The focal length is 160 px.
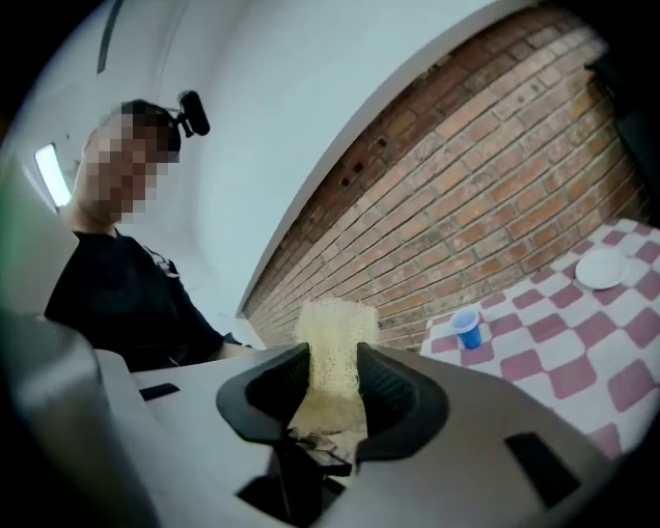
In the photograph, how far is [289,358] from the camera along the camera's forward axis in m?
0.07

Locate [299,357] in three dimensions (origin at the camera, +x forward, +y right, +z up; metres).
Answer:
(0.082, -0.018, -0.054)

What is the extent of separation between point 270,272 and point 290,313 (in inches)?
14.49

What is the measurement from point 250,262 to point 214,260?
0.94m

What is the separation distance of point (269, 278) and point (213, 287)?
4.159ft

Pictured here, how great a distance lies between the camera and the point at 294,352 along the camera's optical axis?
0.08m

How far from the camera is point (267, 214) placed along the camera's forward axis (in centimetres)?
72.8

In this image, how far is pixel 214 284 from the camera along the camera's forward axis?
1871 mm

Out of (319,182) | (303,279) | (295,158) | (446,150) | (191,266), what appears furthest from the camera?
(191,266)

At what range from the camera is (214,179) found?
0.96 metres

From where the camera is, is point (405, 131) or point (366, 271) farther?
point (366, 271)

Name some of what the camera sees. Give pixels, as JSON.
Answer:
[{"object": "sponge", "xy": [332, 351]}]

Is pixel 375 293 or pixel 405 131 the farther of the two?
pixel 375 293

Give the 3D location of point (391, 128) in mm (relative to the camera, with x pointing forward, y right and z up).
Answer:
(414, 206, 461)

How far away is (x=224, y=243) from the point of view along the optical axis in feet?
3.91

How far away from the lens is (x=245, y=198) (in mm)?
798

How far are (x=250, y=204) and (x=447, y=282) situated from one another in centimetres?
98.5

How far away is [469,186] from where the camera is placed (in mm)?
345
